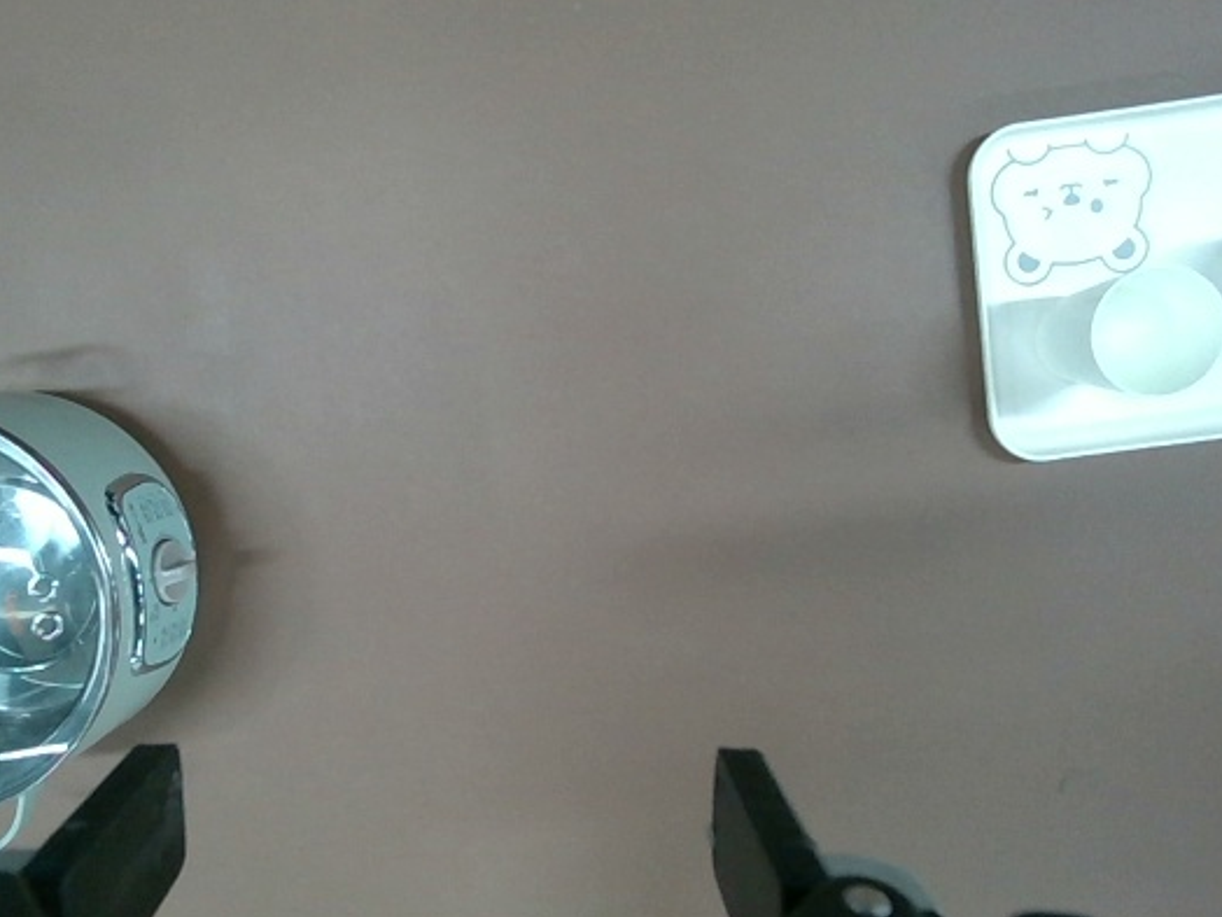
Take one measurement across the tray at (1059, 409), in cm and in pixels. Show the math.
Actual size ≈ 22.2 cm
Edges: (1102, 112), (1129, 449)
Size in the image = √((1129 − 1102)² + (449 − 112)²) = 338 px
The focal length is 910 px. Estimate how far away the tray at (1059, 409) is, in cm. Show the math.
Depth = focal length × actual size / size in the image = 910 × 22.2 / 338 = 59.8 cm
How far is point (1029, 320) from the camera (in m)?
0.599
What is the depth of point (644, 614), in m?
0.631
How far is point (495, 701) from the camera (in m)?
0.642
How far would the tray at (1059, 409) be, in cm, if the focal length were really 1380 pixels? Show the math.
Depth = focal length × actual size / size in the image = 1380 × 22.2 / 338 = 90.6 cm
